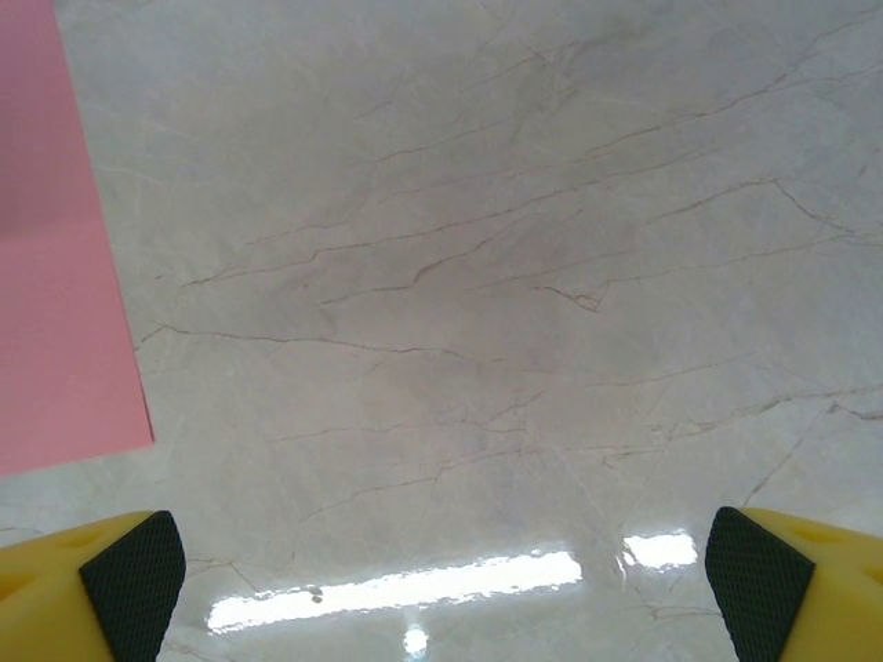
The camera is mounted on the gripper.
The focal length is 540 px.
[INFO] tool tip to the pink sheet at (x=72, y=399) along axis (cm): 9.6
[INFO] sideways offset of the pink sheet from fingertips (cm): 13.4 to the left
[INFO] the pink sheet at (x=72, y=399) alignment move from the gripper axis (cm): 13.4 to the left / 3.5 down
